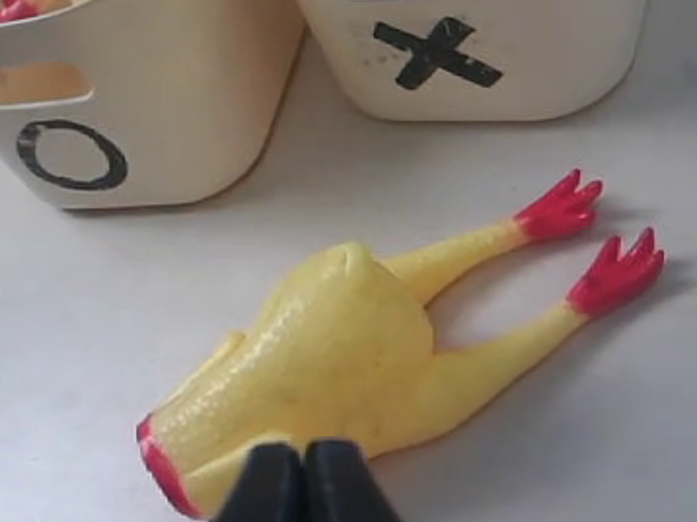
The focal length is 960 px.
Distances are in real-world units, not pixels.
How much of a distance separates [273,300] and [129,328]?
0.137 metres

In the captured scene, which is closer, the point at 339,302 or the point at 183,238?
the point at 339,302

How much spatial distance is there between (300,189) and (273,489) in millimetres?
410

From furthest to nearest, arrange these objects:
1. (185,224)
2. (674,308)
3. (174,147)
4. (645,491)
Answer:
(185,224)
(174,147)
(674,308)
(645,491)

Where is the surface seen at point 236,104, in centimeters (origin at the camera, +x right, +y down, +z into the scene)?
(-5.8, -8.2, 49.8)

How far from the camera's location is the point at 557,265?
1.399 ft

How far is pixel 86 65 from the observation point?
43.4 centimetres

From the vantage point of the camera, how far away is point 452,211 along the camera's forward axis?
18.27 inches

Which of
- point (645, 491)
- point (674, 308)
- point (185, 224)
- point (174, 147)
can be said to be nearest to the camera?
point (645, 491)

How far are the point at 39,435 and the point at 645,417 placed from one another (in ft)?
0.908

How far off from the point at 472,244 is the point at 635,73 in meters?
0.133

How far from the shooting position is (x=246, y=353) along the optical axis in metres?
0.367

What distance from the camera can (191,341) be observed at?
1.526 ft

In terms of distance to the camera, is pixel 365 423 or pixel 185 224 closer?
pixel 365 423

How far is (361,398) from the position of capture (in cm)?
37.2

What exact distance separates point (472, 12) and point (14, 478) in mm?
300

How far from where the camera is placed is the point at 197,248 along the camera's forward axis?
1.655ft

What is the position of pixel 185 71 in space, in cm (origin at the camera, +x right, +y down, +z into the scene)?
(-7.8, -9.2, 45.9)

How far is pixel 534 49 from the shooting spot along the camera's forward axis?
1.435ft

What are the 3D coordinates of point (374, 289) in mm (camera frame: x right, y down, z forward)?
(10, 11, 374)

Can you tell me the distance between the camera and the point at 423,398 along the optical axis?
1.231 ft

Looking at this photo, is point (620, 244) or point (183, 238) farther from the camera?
point (183, 238)

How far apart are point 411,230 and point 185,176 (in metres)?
0.126
